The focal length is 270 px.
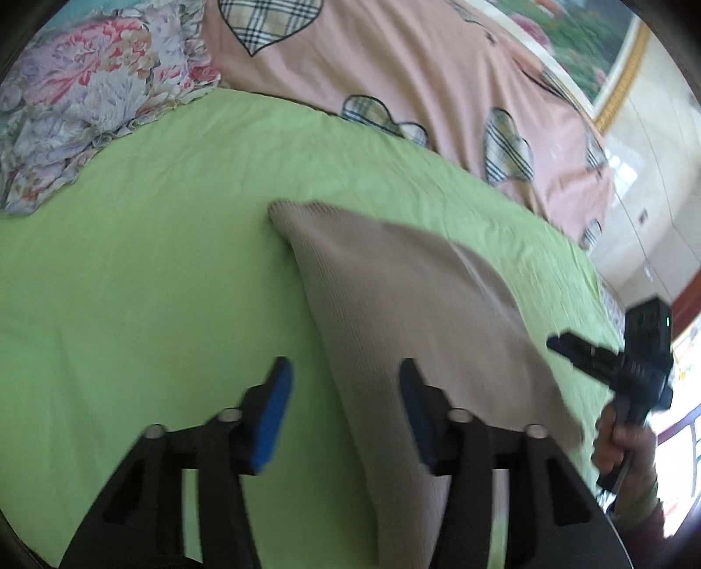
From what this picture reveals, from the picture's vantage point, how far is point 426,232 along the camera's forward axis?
0.28 m

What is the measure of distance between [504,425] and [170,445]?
0.699ft

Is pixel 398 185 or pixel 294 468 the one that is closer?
pixel 294 468

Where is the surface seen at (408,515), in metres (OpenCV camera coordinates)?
(0.031, 0.112, 0.099)

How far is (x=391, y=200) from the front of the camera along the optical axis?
0.36m

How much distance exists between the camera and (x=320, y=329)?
0.601 ft

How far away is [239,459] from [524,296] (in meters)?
0.47

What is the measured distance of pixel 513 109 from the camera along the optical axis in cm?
41.3

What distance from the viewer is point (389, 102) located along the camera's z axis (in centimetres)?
42.3

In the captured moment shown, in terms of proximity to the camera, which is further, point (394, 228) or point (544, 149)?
point (544, 149)

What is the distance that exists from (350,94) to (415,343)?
47.5 centimetres

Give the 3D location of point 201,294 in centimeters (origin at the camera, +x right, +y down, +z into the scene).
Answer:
(-10.8, 0.1, 18.1)

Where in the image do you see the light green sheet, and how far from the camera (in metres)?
[154,272], 0.171 metres

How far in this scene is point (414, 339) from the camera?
0.551 feet

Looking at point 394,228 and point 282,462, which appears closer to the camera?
point 282,462

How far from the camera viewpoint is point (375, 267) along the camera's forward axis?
0.675 feet

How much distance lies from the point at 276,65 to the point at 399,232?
394mm

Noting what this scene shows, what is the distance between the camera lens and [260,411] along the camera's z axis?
0.08 m

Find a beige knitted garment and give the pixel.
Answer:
(394, 298)
